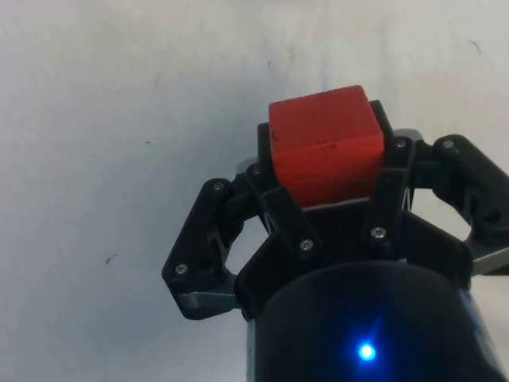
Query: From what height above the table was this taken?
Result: The lens's height over the table is 13.4 inches.
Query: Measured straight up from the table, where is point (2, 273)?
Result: Relative to the table, the height of point (2, 273) is 0.0 inches.
